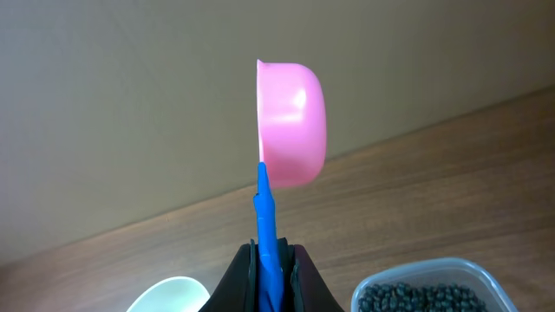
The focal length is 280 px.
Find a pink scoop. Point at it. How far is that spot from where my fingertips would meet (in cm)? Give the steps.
Where the fingertips would meet: at (273, 258), depth ≈ 9.5 cm
Pink scoop: at (290, 96), depth ≈ 12.9 cm
Ahead = object depth - fingertip depth = 12.9 - 9.5 = 3.4 cm
Right of the fingertips ≈ 0.7 cm
Down from the fingertips ≈ -6.2 cm
Distance = sqrt(ahead^2 + right^2 + down^2) = sqrt(3.4^2 + 0.7^2 + (-6.2)^2) = 7.1 cm
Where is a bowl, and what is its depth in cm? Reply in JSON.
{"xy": [446, 271], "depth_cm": 33.2}
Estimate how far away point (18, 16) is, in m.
0.400
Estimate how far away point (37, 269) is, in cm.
73.0
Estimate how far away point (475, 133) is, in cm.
52.0
